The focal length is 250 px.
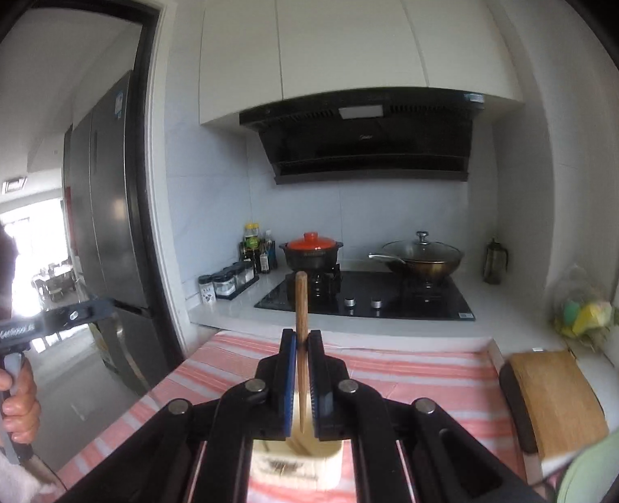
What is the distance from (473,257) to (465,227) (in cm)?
14.6

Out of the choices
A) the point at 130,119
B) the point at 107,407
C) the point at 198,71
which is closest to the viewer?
the point at 130,119

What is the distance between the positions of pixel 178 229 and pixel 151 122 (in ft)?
1.338

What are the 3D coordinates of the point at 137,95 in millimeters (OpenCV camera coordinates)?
(-612, -586, 614)

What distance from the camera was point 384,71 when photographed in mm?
636

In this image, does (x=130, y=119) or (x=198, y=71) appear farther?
(x=198, y=71)

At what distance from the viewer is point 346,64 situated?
26.11 inches

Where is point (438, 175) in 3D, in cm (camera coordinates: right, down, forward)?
(54.9, -33.0, 92.8)

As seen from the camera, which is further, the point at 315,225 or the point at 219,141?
the point at 315,225

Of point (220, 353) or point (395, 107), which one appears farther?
point (395, 107)

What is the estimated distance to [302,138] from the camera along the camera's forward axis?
0.970 meters

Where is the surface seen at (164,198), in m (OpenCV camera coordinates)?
(-0.489, -0.190, 0.736)

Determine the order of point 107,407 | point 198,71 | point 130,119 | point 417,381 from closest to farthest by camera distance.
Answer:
point 417,381, point 130,119, point 198,71, point 107,407

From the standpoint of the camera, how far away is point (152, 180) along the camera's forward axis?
68.2cm

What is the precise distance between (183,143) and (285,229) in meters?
0.664

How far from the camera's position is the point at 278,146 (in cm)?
101.2

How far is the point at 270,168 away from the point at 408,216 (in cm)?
71.8

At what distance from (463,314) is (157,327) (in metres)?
1.139

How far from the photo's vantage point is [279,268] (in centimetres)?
128.1

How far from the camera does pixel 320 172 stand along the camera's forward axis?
107.6 centimetres

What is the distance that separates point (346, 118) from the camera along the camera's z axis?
0.873m

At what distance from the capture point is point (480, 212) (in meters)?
0.962

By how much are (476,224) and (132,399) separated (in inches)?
91.14
